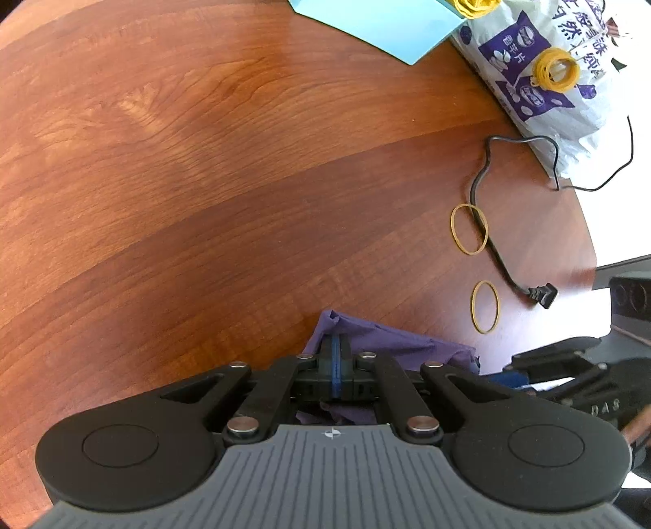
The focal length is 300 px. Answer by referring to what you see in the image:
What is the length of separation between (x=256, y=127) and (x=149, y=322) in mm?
130

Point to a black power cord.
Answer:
[494,252]

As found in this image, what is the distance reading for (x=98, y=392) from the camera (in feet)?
0.354

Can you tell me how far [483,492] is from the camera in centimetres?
3.8

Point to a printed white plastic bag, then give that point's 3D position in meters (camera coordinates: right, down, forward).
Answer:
(545, 81), at (0.228, -0.197, 0.227)

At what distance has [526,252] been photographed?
301mm

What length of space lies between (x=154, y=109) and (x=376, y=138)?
159 millimetres

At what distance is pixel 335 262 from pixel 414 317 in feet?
0.227

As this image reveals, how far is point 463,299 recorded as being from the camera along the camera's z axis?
0.763 ft

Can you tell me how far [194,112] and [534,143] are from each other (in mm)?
438

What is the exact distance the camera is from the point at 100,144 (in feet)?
0.414

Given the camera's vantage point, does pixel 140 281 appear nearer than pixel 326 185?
Yes

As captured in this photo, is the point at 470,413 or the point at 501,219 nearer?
the point at 470,413

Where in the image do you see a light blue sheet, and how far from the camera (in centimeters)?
(382, 24), 21.7 centimeters

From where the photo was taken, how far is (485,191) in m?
0.279

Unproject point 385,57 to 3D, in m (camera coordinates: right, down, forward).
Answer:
(0.051, -0.206, 0.251)

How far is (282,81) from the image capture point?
0.190m

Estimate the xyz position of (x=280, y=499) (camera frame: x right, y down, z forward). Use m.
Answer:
(-0.009, 0.039, 0.040)

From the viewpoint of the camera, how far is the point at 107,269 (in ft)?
0.400

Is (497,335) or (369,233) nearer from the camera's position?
(369,233)
